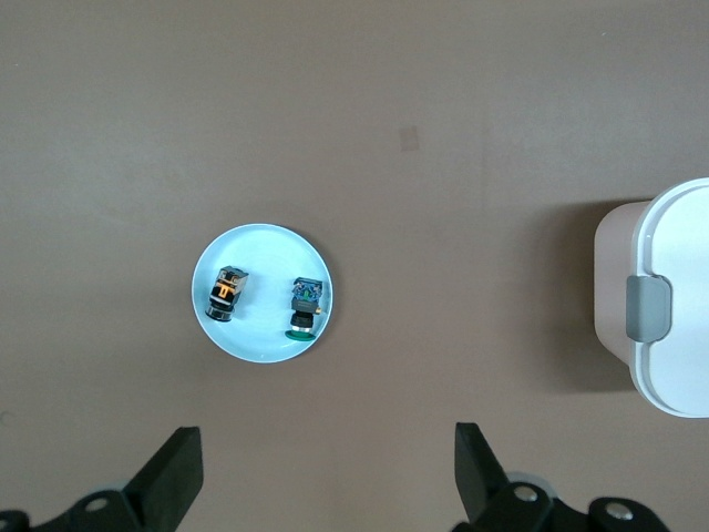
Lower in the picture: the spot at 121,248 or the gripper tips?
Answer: The gripper tips are lower in the picture.
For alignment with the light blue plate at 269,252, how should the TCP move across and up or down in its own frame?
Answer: Go 10.6 cm left and 5.1 cm up.
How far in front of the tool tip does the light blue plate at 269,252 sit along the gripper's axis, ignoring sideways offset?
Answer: Close to 40.7 cm.
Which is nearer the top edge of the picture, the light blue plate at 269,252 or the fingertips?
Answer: The light blue plate at 269,252 is closer to the top edge than the fingertips.
